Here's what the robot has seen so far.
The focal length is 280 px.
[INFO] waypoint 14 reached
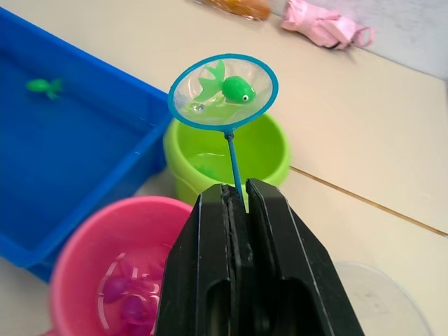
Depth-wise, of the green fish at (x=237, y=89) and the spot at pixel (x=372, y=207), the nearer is the green fish at (x=237, y=89).
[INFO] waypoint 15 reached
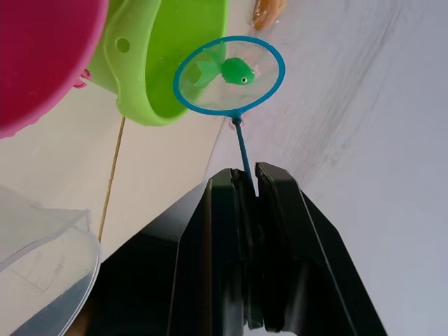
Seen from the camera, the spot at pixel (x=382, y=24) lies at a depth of 535 millimeters.
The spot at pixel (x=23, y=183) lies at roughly 225 millimeters from the camera.
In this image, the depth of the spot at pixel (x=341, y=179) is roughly 643 millimeters.
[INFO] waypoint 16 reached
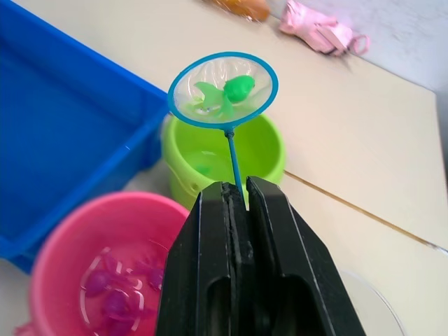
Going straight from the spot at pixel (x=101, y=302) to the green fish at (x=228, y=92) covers 179 millimeters.
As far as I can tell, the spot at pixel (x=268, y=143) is 277 millimeters from the camera.
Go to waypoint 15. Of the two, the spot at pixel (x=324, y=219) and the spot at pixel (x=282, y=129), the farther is the spot at pixel (x=282, y=129).
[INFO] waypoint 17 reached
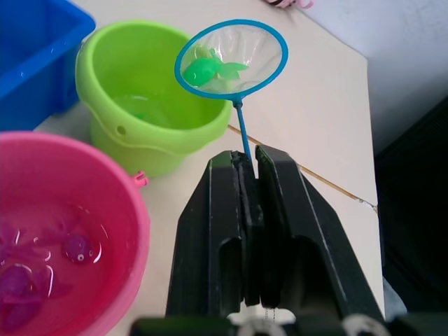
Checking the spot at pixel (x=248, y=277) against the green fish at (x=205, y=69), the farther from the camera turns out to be the green fish at (x=205, y=69).
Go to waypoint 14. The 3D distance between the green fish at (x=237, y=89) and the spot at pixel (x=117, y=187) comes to 120 millimeters.
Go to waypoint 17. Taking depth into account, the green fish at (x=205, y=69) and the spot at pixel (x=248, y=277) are 165 millimeters apart.
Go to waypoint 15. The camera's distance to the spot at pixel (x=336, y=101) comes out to 602 millimeters.
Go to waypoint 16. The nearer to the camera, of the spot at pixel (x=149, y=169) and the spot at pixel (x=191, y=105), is the spot at pixel (x=191, y=105).
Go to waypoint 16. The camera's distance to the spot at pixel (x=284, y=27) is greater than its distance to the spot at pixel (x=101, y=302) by 345 millimeters.
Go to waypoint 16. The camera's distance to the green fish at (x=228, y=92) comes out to 183 millimeters.
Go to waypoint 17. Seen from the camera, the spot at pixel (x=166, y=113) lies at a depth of 261 millimeters.
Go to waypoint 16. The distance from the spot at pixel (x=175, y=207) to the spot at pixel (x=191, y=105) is 71 millimeters.
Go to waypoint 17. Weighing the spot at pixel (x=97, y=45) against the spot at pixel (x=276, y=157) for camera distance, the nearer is the spot at pixel (x=276, y=157).
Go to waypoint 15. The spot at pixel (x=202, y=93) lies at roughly 193 millimeters from the camera.
